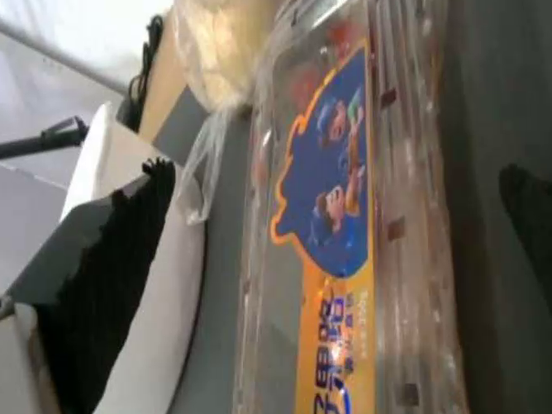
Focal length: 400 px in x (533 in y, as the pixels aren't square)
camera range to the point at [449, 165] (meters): 0.147
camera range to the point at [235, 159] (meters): 0.311
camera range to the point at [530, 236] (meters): 0.102
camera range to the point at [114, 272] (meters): 0.093
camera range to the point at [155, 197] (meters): 0.116
